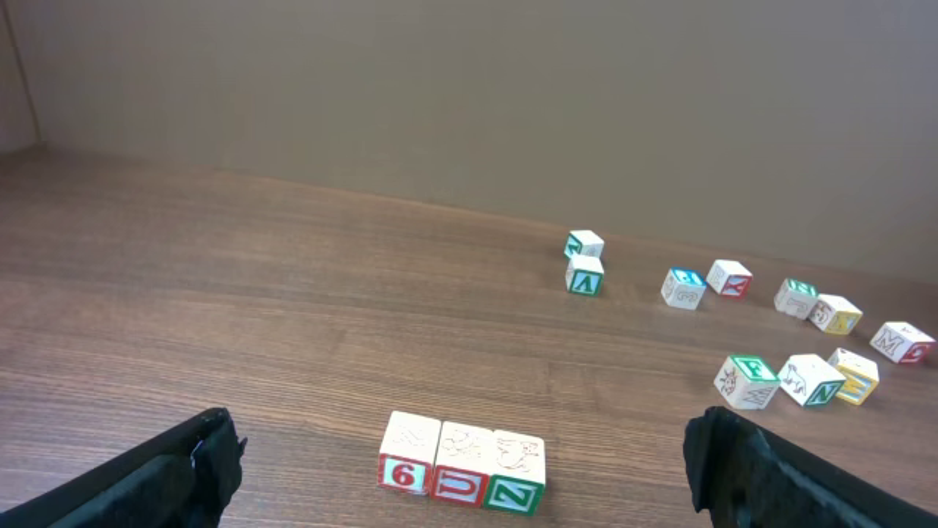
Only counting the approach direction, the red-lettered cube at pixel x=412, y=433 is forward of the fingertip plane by 12.6 cm.
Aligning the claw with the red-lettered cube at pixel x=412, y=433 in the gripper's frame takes 3.2 cm left and 12.9 cm down.
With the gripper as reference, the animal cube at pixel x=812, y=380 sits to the right.
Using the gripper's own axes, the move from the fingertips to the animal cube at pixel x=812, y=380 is 27.3 cm right, 17.6 cm down and 22.7 cm forward.
